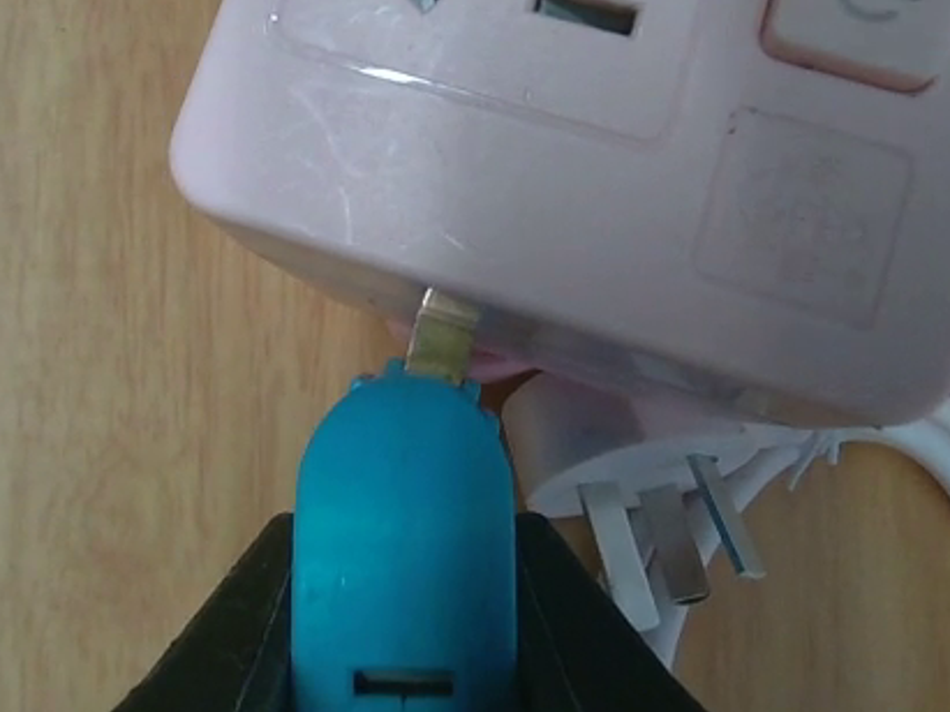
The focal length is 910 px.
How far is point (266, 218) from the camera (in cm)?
6.6
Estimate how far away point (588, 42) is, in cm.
6.6
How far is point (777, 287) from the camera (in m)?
0.06
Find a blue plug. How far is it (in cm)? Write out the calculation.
Pixel: (403, 516)
Opposite edges: (294, 580), (514, 580)
Size in the image = 514 − 294 = 220 px
Actual size ≈ 1.7 cm
Depth = focal length × actual size / size in the image = 910 × 1.7 / 220 = 7.0 cm
